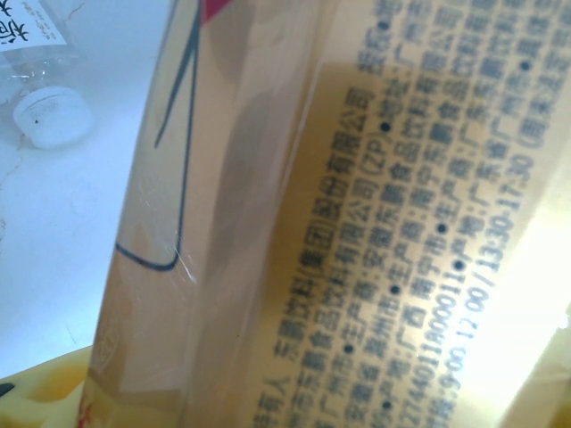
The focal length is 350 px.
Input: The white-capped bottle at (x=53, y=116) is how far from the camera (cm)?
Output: Maybe 20.5 centimeters.
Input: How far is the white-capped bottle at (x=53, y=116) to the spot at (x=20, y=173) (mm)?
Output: About 47 millimeters, straight-line.
